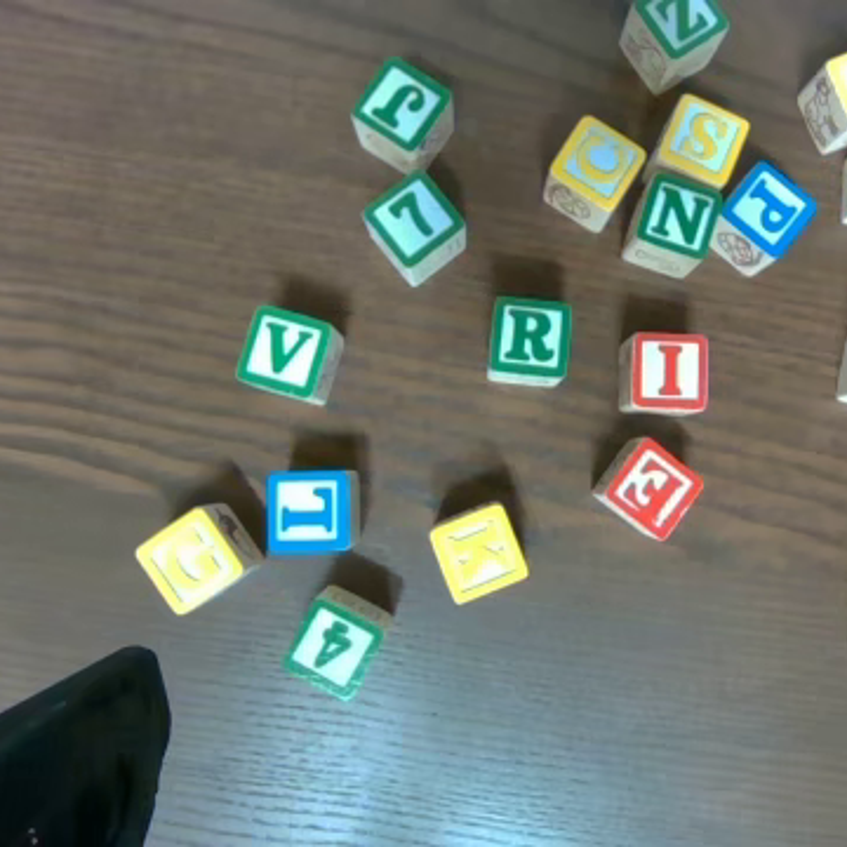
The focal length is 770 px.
Across, is the red cube bigger than 7 cm? Return a boolean. False
